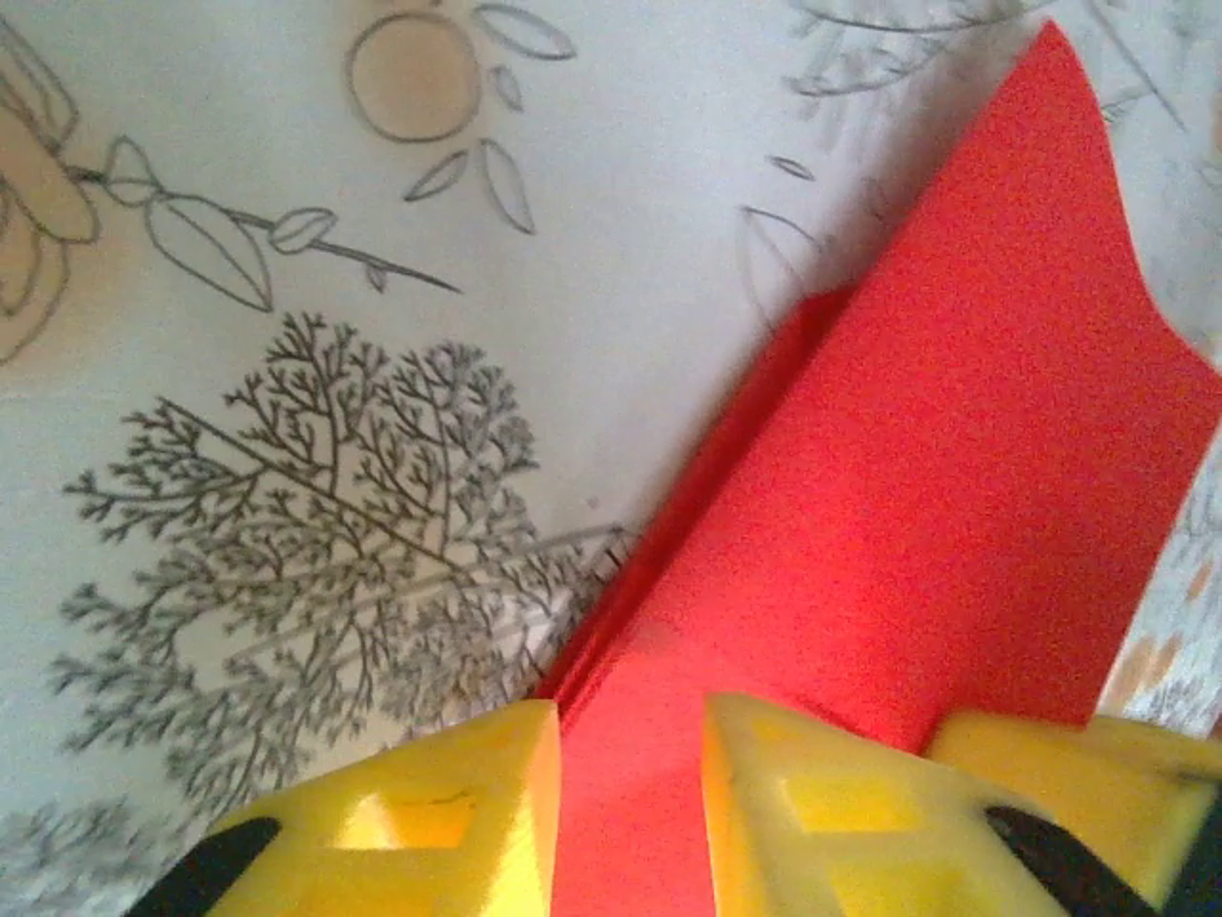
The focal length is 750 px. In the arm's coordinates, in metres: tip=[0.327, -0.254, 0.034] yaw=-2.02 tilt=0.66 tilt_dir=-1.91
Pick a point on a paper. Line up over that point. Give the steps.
Paper: pixel (955, 440)
Going straight down, the gripper lands at: (572, 678)
Error right in the image ≈ 0.076 m
Error up in the image ≈ 0.019 m
Image right, in the arm's axes = (cos(yaw), sin(yaw)) = (cos(-2.02), sin(-2.02)) = (-0.434, -0.901)
Image up, in the arm's axes = (-sin(yaw), cos(yaw)) = (0.901, -0.434)
Move = error right * image right + error up * image up = 0.076 * (-0.434, -0.901) + 0.019 * (0.901, -0.434) = (-0.016, -0.077) m
Target = tip + move = (0.327, -0.254) + (-0.016, -0.077) = (0.311, -0.331) m
Length of the move = sqrt((-0.016)^2 + (-0.077)^2) = 0.079 m
Lined up to begin with (within 0.02 m)? 0.079 >= 0.02, so no
